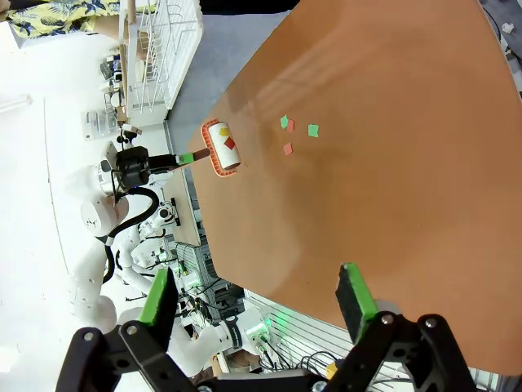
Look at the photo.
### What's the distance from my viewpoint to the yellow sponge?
I can't see the yellow sponge here.

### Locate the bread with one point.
I can't see the bread here.

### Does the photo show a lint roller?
Yep

